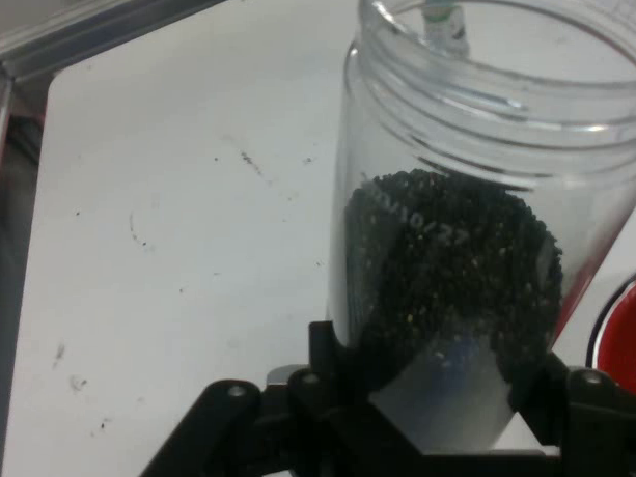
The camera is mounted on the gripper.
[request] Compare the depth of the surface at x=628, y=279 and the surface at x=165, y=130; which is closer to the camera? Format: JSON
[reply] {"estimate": "surface at x=628, y=279"}
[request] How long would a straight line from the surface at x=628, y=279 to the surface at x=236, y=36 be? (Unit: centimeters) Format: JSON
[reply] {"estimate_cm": 47}
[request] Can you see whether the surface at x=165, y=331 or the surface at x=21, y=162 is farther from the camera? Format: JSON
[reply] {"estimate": "surface at x=21, y=162"}
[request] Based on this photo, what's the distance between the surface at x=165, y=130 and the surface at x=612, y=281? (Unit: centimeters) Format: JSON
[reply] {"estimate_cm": 42}
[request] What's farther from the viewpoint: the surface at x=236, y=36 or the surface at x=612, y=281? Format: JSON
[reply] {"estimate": "surface at x=236, y=36"}
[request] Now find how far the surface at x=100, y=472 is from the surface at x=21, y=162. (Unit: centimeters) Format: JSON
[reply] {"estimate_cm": 78}
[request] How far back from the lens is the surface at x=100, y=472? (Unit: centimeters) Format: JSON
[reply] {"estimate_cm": 41}
